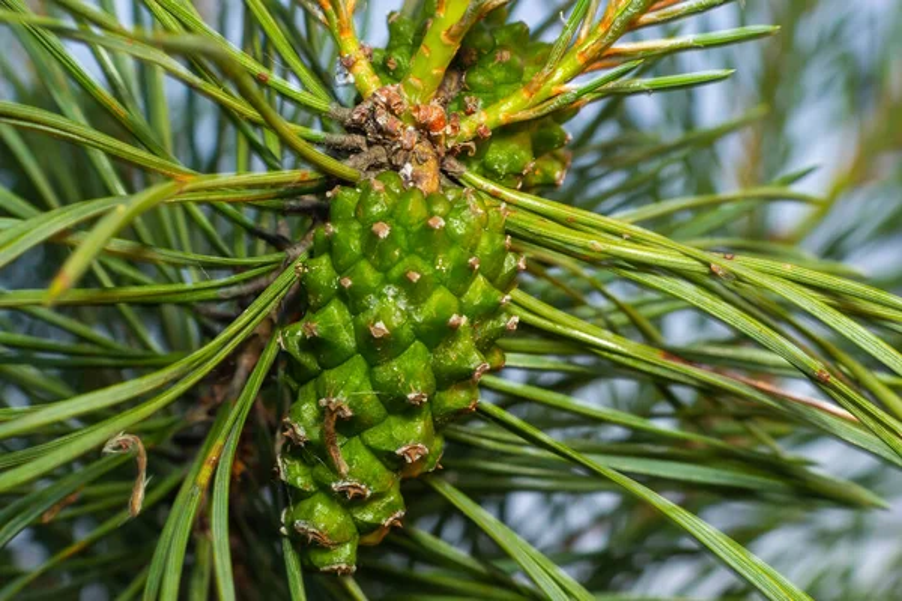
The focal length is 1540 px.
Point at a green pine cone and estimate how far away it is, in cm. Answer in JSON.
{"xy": [385, 355], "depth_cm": 16.8}
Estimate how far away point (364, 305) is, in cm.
16.6
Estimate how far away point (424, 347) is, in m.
0.169
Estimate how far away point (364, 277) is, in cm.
16.6
